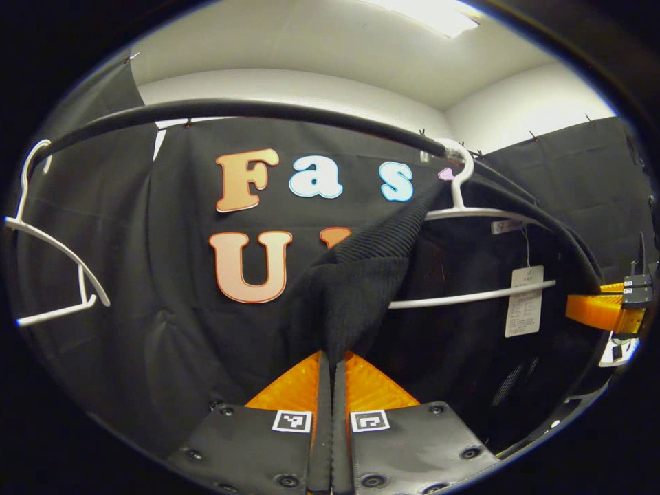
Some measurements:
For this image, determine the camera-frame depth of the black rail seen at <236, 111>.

Somewhere near 10.6 cm.

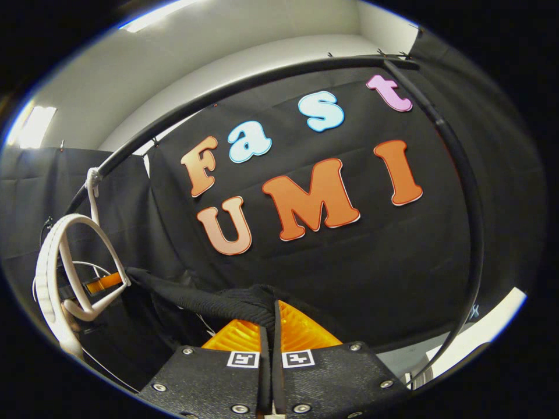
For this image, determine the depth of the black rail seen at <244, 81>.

Somewhere near 15.2 cm.

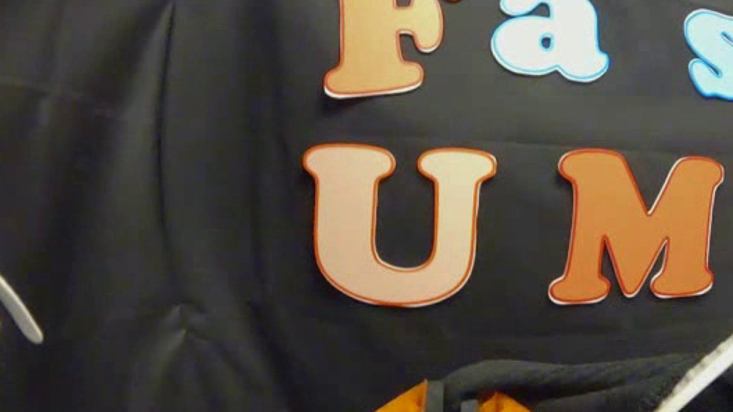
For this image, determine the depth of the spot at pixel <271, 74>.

Somewhere near 78.6 cm.

